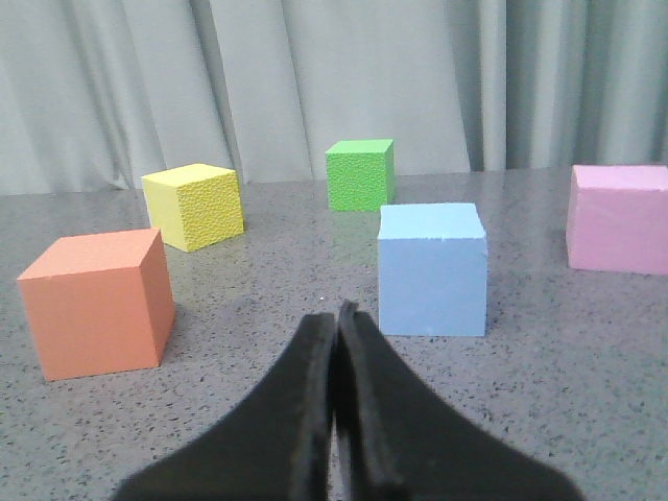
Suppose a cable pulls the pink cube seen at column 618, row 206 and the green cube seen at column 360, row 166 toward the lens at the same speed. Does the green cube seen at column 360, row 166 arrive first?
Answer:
No.
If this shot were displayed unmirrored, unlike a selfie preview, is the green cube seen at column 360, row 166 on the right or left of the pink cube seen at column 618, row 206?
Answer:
Left.
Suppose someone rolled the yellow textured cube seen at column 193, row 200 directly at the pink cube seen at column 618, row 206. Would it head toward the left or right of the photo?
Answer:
Right.
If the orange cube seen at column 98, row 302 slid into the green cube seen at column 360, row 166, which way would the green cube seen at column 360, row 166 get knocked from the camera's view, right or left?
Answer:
Right.
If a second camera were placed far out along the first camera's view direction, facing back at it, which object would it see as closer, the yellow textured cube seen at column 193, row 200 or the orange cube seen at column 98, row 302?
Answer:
The yellow textured cube.
